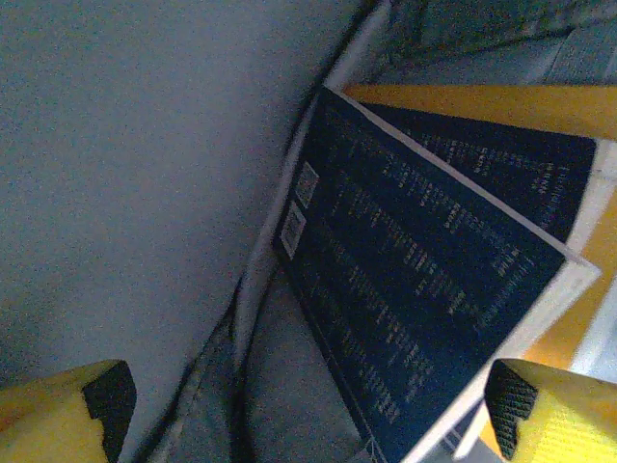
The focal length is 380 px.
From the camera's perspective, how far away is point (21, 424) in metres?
0.063

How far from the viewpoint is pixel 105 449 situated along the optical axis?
8.3cm

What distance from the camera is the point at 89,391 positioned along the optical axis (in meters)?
0.077

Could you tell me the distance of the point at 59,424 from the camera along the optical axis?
2.69 inches

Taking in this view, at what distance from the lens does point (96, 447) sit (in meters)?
0.080

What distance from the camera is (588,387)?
0.241 feet

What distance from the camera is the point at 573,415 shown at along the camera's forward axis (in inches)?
2.54

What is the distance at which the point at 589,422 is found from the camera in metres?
0.062
